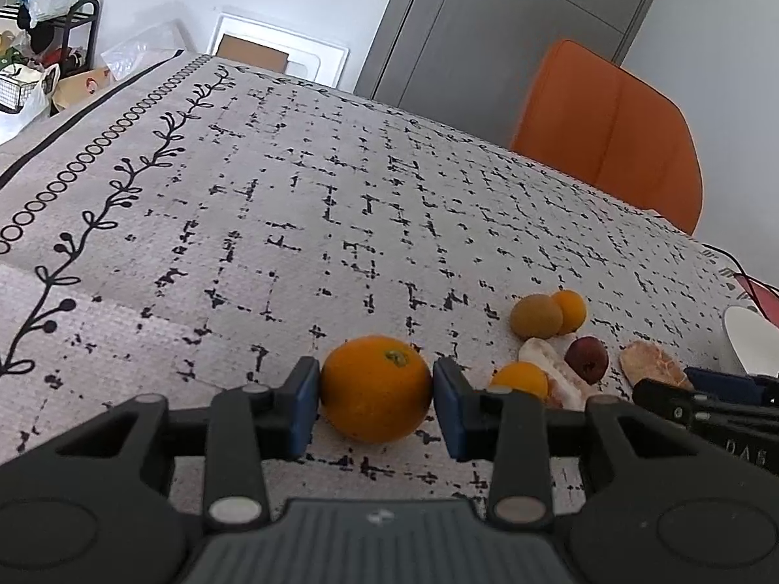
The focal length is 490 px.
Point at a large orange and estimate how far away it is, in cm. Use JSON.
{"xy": [376, 389], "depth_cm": 13.4}
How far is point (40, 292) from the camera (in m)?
0.150
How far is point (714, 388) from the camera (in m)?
0.218
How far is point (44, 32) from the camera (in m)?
1.268
